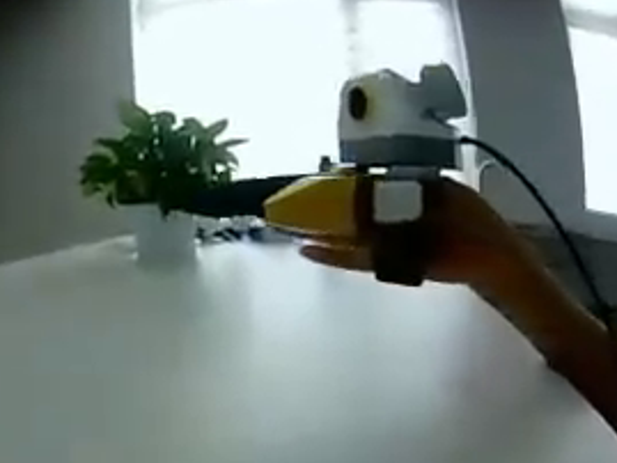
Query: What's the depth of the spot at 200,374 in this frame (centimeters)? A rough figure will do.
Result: approx. 33 centimeters
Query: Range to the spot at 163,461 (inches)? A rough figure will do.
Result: approx. 8 inches
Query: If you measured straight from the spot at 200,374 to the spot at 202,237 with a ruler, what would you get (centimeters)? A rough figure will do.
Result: approx. 114 centimeters
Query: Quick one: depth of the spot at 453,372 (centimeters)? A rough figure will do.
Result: approx. 34 centimeters
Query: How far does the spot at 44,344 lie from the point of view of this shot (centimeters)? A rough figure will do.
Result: approx. 40 centimeters
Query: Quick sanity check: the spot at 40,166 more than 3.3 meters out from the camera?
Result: no
